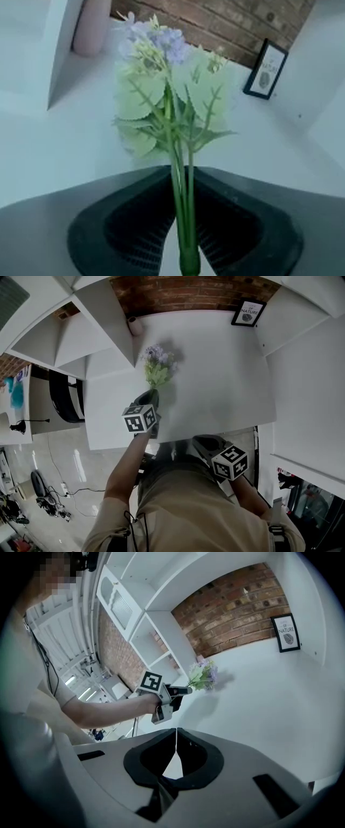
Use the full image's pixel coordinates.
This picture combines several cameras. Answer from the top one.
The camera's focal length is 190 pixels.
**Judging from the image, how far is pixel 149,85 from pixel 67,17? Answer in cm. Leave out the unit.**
13

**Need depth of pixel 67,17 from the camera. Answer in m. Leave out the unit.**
0.15

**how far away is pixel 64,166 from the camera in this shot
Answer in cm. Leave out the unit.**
17

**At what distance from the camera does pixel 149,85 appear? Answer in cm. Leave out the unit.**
12

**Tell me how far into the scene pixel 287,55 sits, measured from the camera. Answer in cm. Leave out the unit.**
58

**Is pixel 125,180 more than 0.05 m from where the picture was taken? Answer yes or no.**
Yes

